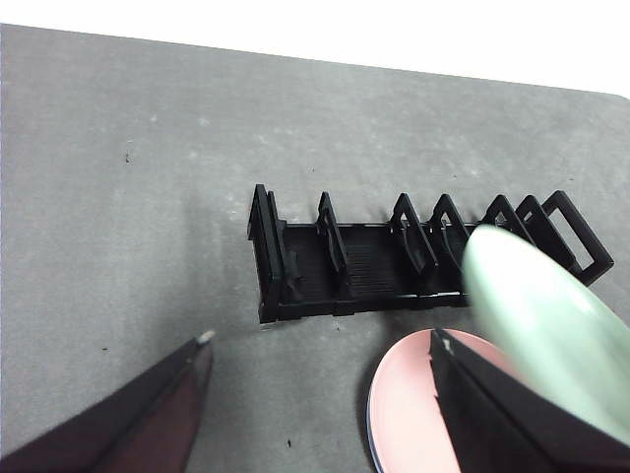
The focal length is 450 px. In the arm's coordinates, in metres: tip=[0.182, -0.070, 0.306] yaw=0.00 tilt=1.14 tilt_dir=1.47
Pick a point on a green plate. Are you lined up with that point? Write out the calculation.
Green plate: at (551, 326)
Going straight down, the gripper lands: below the picture
Gap right in the picture ≈ 0.204 m
Gap up in the picture ≈ 0.120 m
Picture right, in the arm's axes = (cos(yaw), sin(yaw)) = (cos(0.00), sin(0.00)) = (1.000, 0.000)
Picture up, in the arm's axes = (-sin(yaw), cos(yaw)) = (0.000, 1.000)
Move = gap right × picture right + gap up × picture up = 0.204 × (1.000, 0.000) + 0.120 × (0.000, 1.000) = (0.204, 0.120) m
New position = tip + move = (0.182, -0.070) + (0.204, 0.120) = (0.386, 0.050) m
Length of the move = √(0.204² + 0.120²) = 0.237 m
Lined up (within 0.02 m)? 0.237 ≥ 0.02, so no
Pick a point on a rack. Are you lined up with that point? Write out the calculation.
Rack: at (394, 256)
Going straight down, the gripper lands: below the picture
Gap right in the picture ≈ 0.145 m
Gap up in the picture ≈ 0.287 m
Picture right, in the arm's axes = (cos(yaw), sin(yaw)) = (cos(0.00), sin(0.00)) = (1.000, 0.000)
Picture up, in the arm's axes = (-sin(yaw), cos(yaw)) = (0.000, 1.000)
Move = gap right × picture right + gap up × picture up = 0.145 × (1.000, 0.000) + 0.287 × (0.000, 1.000) = (0.145, 0.287) m
New position = tip + move = (0.182, -0.070) + (0.145, 0.287) = (0.327, 0.217) m
Length of the move = √(0.145² + 0.287²) = 0.322 m
Lined up (within 0.02 m)? 0.322 ≥ 0.02, so no
